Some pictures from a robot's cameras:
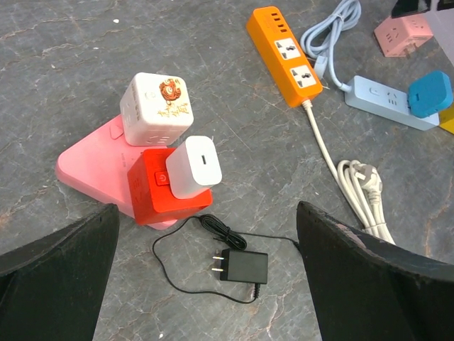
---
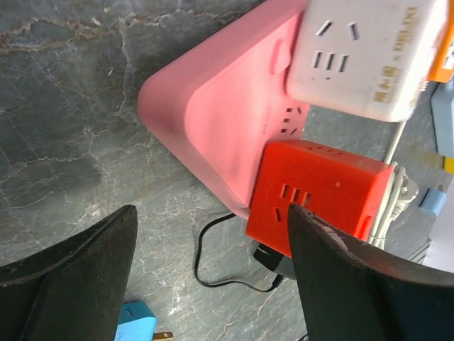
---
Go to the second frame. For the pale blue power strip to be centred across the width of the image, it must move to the right.
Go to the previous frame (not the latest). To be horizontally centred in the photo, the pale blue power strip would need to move left.
